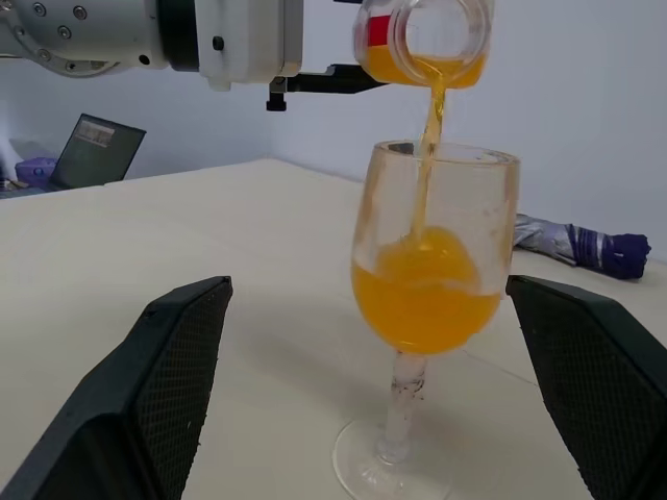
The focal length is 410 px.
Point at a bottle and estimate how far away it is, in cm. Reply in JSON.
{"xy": [411, 42], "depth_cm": 19.0}
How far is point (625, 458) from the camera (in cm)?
6.4
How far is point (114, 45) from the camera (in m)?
0.220
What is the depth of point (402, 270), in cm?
17.1
